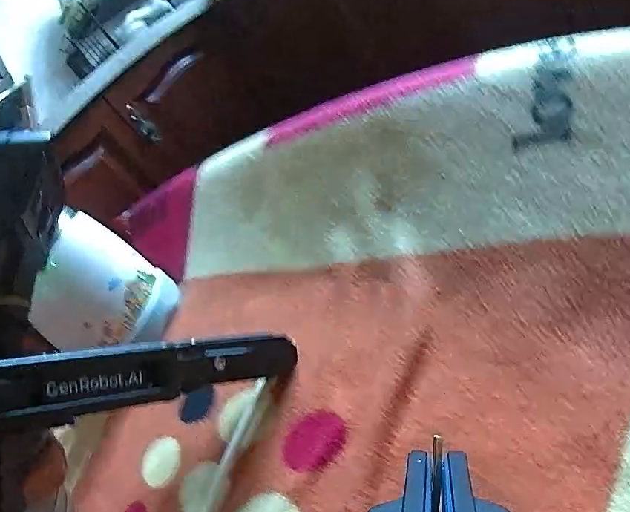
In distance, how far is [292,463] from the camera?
172mm

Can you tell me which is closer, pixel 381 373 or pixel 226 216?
pixel 381 373

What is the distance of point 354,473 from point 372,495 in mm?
13

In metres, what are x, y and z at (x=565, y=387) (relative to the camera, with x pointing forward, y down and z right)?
(0.121, 0.039, 0.076)

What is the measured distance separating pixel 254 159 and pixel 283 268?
0.09m

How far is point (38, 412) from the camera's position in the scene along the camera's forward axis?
0.365 ft

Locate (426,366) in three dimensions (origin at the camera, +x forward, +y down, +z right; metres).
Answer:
(0.161, 0.040, 0.041)

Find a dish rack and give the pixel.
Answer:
(124, 1)

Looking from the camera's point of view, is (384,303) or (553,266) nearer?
(553,266)

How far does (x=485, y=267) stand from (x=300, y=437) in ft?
0.33

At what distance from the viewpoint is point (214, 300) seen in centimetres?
31.5

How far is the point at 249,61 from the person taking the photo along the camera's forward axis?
3.847 ft

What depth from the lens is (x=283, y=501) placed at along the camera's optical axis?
161mm

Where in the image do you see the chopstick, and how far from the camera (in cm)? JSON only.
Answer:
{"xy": [214, 491], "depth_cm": 18.6}

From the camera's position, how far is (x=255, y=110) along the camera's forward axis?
118.9 centimetres

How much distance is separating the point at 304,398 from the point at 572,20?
824mm

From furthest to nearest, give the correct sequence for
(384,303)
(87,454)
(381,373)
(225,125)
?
(225,125) → (87,454) → (384,303) → (381,373)

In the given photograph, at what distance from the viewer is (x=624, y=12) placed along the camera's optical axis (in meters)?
0.59

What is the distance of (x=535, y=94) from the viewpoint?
0.545 ft
